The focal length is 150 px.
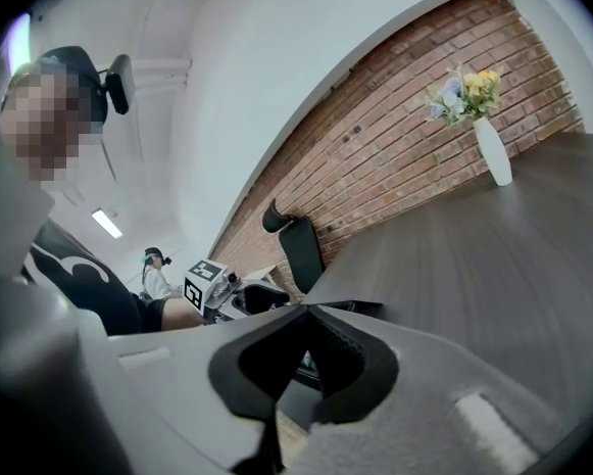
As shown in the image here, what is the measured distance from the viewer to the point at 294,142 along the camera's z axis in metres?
0.799

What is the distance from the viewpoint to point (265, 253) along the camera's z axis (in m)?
1.571

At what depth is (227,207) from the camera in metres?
1.375

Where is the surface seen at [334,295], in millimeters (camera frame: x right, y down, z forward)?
(109, 172, 433)

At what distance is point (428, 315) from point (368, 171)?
63.7 centimetres

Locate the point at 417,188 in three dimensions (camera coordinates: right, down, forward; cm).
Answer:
(51.3, -20.7, 52.7)

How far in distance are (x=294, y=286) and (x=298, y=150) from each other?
1239mm

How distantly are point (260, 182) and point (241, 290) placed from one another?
3.252 feet

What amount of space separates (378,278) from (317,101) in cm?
78.4

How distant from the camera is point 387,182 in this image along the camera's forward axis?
60.3 centimetres

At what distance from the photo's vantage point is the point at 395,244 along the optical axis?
0.441 m

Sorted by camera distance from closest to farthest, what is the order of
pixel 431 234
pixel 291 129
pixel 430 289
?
pixel 430 289
pixel 431 234
pixel 291 129

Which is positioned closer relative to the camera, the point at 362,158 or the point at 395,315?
the point at 395,315

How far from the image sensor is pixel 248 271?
2103mm

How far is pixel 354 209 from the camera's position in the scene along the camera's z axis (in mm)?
773

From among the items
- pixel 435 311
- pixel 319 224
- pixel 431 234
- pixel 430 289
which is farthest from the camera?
pixel 319 224

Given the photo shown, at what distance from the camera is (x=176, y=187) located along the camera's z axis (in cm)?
222.2

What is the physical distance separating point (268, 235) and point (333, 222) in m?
0.673

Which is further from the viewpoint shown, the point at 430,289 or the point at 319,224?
the point at 319,224

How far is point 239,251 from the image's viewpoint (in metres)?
1.968

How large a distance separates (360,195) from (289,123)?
1.656 ft

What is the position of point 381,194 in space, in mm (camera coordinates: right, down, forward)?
(396, -201, 649)

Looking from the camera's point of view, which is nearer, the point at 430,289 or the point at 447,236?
the point at 430,289
